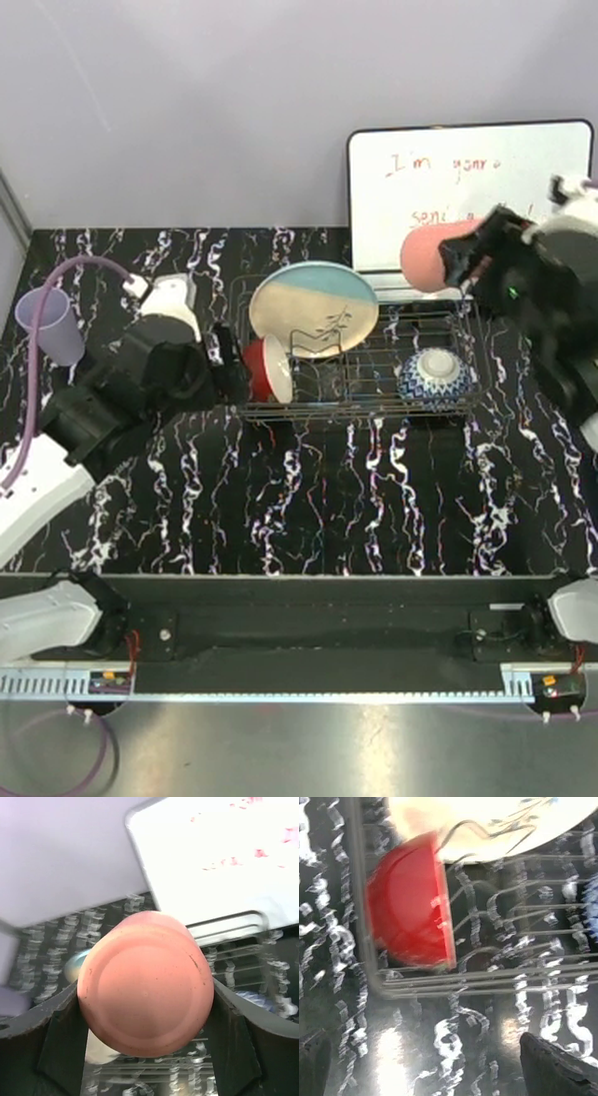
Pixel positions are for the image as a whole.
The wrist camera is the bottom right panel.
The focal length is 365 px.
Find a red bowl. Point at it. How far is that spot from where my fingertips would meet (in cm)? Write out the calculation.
Where the fingertips would meet: at (426, 1041), depth ≈ 14.9 cm
Red bowl: at (410, 907), depth ≈ 27.0 cm
Ahead = object depth - fingertip depth = 27.0 - 14.9 = 12.1 cm
Right of the fingertips ≈ -1.4 cm
Down from the fingertips ≈ -8.4 cm
Straight-line distance = √(ahead² + right² + down²) = √(12.1² + (-1.4)² + (-8.4)²) = 14.8 cm
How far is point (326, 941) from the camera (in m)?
0.365
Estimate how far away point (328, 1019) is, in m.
0.358
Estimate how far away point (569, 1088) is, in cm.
10.0
